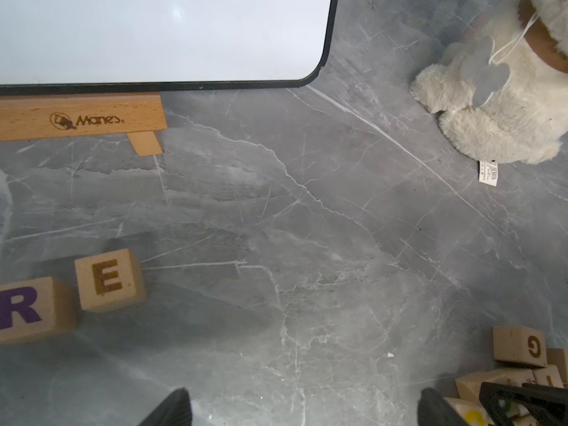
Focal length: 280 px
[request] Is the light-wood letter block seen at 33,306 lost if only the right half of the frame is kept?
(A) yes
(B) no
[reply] A
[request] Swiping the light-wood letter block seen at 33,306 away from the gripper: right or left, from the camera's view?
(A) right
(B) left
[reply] B
